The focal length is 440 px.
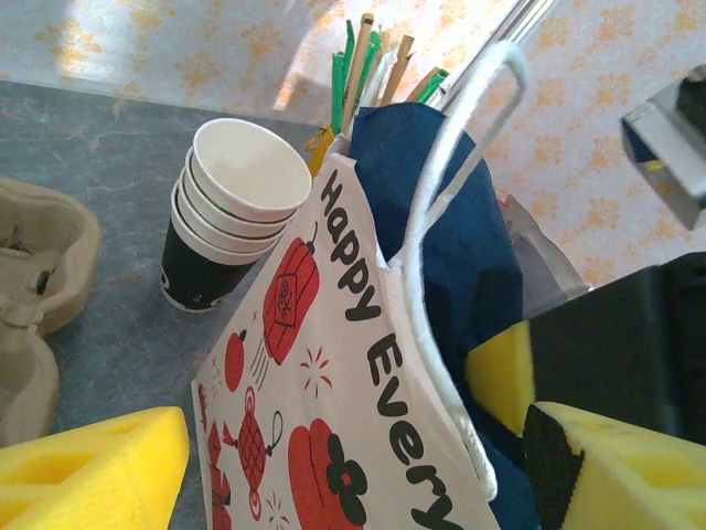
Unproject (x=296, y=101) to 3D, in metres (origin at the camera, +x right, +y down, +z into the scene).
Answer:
(-0.081, -0.258, 0.678)

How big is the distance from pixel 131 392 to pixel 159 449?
0.929 feet

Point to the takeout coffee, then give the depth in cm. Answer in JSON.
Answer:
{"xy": [226, 210], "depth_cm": 28.3}

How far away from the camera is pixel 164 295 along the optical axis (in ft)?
1.266

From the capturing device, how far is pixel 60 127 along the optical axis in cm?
43.8

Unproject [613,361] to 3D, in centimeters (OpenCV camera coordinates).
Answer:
(7.0, 2.5, 11.3)

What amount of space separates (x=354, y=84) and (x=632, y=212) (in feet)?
1.552

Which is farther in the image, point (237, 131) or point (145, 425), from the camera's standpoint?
point (237, 131)

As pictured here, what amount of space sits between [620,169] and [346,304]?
672mm

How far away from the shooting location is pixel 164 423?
0.280 ft

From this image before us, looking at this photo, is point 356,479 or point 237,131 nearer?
point 356,479

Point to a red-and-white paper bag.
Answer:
(320, 398)

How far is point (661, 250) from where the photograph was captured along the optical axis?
2.056 feet

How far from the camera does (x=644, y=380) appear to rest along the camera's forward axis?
10.8 cm

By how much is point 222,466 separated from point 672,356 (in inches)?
9.73

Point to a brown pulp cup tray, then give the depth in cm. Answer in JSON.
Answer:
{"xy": [33, 276], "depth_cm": 31.1}

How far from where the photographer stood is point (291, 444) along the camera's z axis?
7.26 inches

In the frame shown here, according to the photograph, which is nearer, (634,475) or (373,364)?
(634,475)

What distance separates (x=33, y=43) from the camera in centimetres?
44.9

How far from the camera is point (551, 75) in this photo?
717 millimetres
